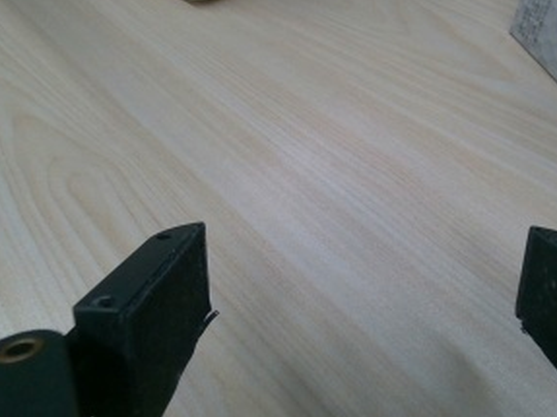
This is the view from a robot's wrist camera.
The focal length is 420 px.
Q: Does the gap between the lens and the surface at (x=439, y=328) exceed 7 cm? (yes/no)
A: Yes
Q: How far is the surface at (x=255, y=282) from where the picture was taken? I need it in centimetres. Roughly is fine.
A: Around 14 cm
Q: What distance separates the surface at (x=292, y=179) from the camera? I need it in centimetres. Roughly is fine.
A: Around 16 cm
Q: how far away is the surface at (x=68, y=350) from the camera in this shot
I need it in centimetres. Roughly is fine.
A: Around 7 cm
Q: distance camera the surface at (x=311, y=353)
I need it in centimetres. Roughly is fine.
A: Around 12 cm
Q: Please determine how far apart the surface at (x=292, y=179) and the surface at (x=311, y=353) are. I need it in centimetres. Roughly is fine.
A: Around 7 cm
